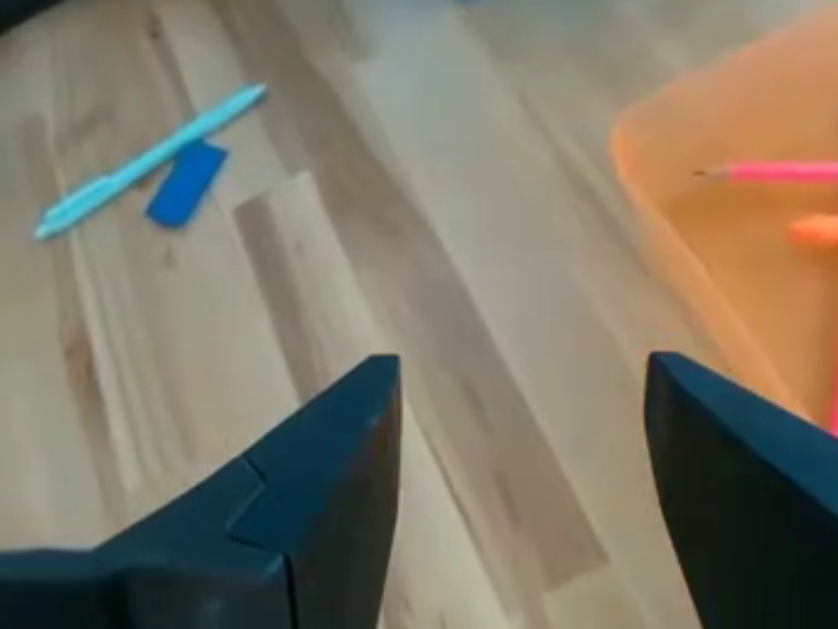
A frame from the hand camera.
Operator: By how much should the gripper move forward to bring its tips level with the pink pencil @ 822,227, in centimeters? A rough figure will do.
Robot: 20 cm
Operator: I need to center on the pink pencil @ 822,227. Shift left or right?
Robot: right
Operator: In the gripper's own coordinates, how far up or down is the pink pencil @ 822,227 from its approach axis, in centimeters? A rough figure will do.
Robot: down by 5 cm
